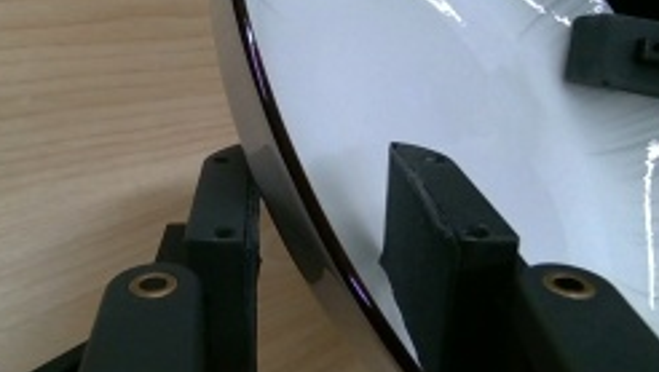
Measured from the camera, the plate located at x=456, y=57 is 193 mm away.
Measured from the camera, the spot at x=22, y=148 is 178 mm away.
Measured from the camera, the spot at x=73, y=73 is 203 mm away.
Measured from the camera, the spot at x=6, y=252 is 160 mm away.
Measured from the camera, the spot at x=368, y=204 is 141 mm away.
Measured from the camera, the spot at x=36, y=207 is 171 mm away.
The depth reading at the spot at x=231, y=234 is 78 mm.
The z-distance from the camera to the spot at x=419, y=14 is 188 mm.
